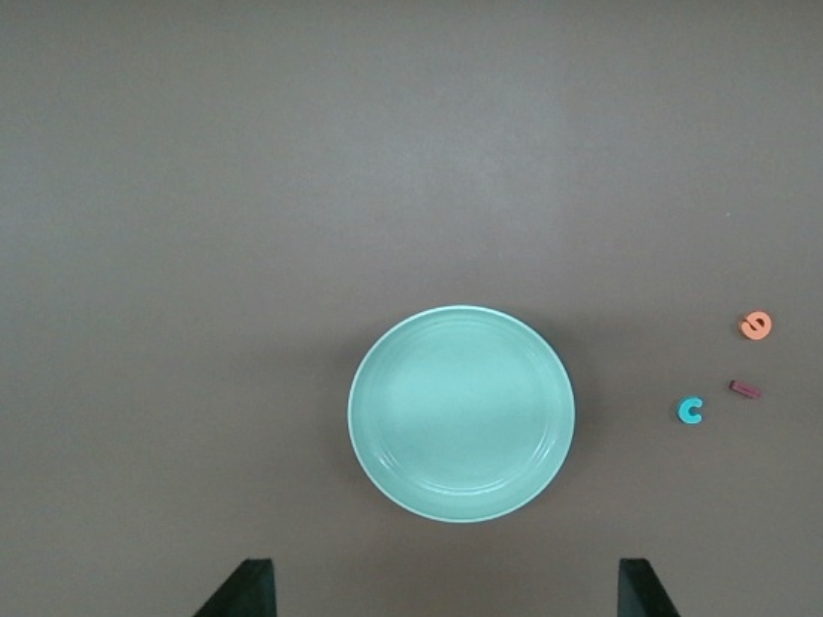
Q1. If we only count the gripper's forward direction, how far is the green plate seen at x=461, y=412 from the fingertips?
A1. 365 mm

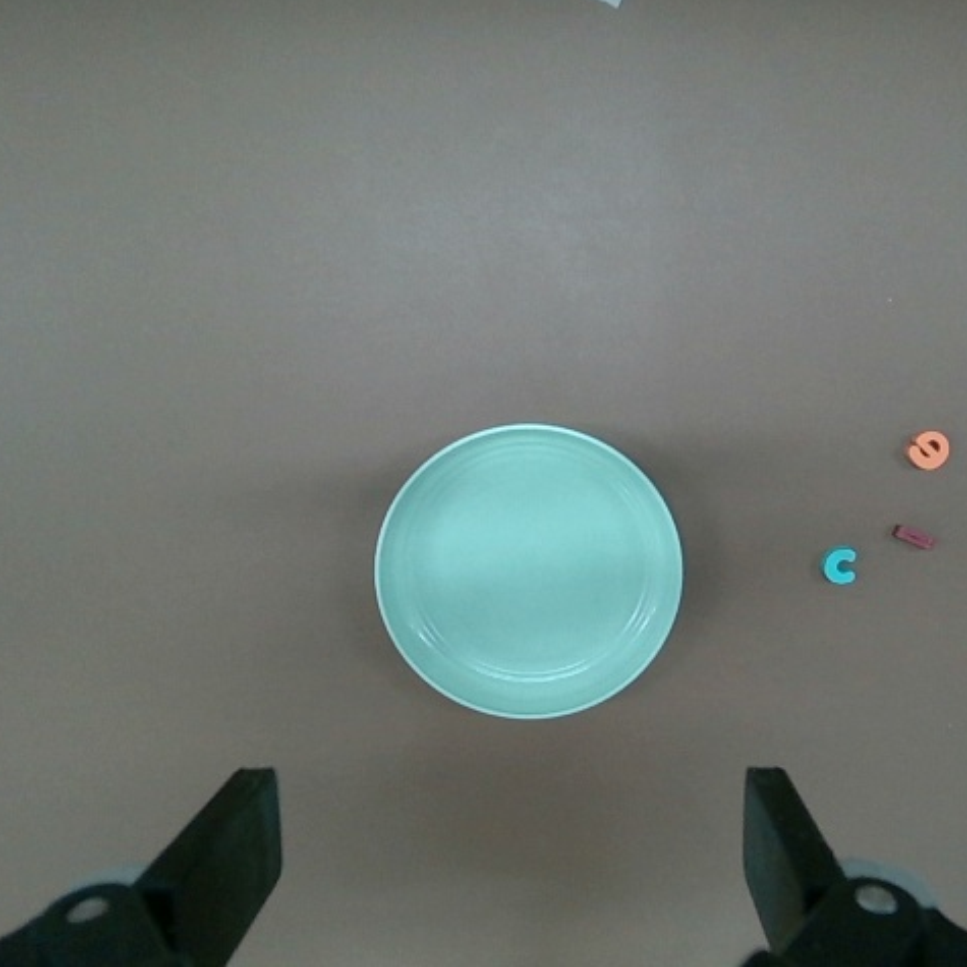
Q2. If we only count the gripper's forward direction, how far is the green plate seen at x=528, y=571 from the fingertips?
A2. 365 mm

